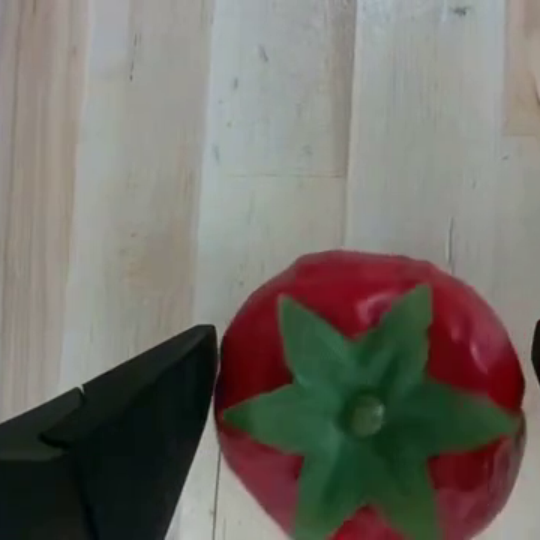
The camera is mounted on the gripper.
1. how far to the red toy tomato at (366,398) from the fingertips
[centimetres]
My estimate: 2.6 centimetres.
